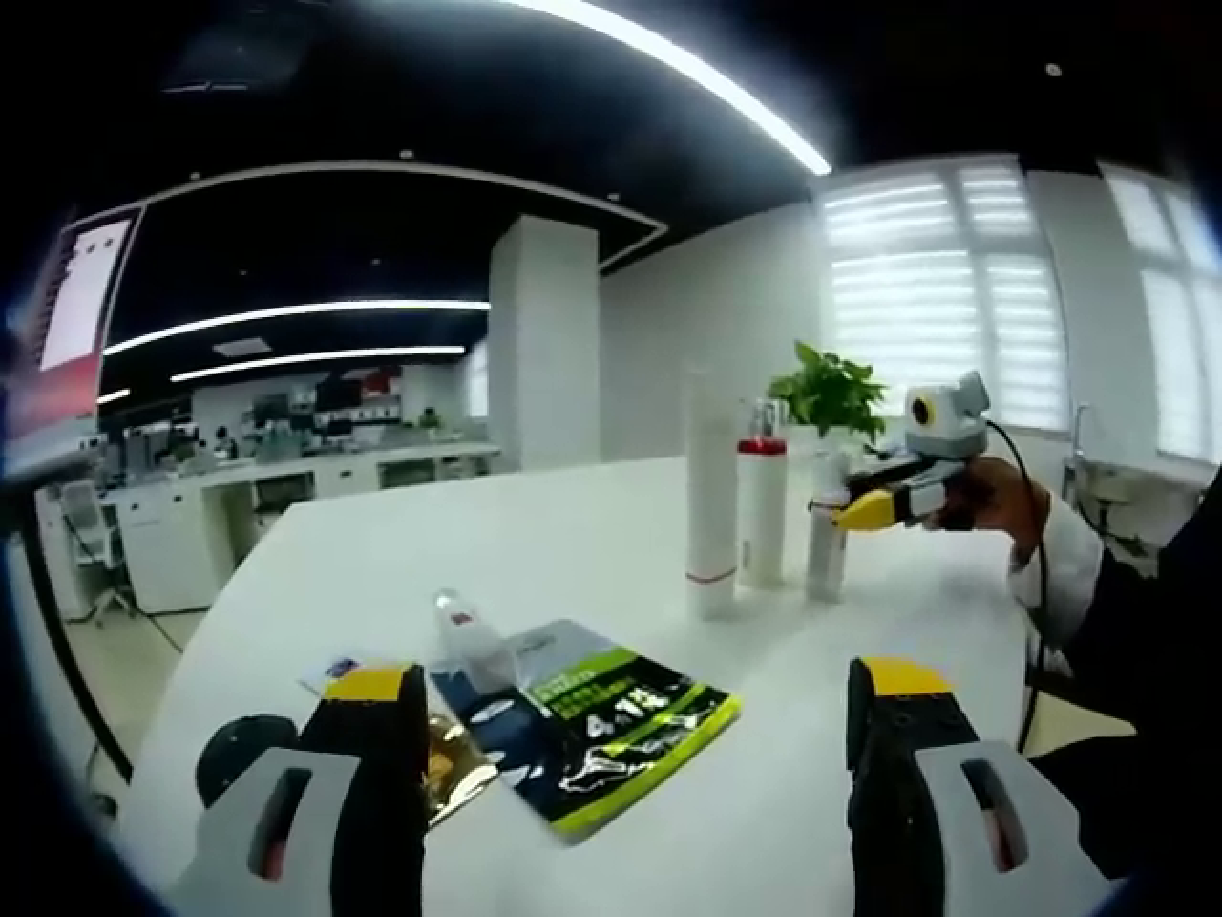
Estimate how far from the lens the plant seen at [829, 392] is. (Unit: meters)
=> I'd say 0.966 m.
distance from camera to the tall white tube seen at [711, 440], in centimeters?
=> Roughly 27.2 cm.
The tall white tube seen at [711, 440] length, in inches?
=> Maybe 6.3 in.
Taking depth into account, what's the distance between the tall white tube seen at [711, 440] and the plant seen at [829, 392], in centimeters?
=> My estimate is 86.7 cm.
